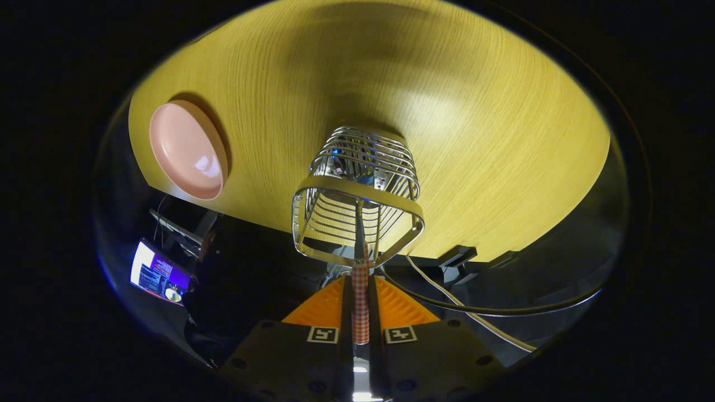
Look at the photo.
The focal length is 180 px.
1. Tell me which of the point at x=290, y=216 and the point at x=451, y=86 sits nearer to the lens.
the point at x=451, y=86
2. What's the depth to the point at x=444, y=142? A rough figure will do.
about 0.15 m
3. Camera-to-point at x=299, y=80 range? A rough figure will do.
about 0.11 m
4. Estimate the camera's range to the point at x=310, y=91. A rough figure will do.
about 0.12 m
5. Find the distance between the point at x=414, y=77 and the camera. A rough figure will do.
about 0.10 m
